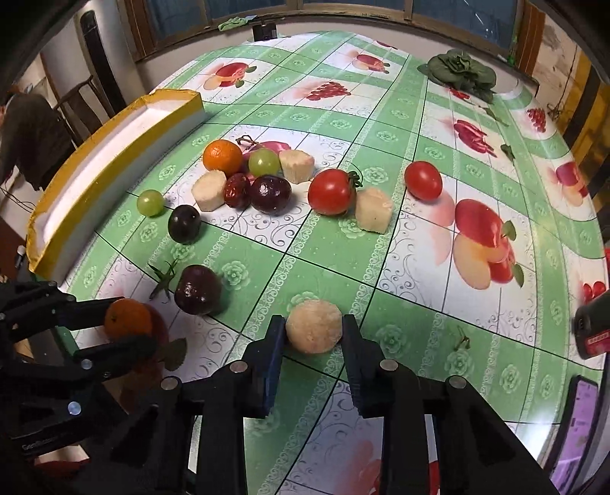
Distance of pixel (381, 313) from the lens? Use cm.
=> 13.0 cm
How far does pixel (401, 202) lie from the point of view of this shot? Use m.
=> 0.169 m
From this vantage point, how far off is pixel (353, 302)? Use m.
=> 0.134 m
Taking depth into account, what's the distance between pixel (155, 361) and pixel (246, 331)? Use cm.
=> 6.8 cm
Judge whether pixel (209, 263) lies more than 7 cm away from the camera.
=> Yes
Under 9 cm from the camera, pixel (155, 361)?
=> No
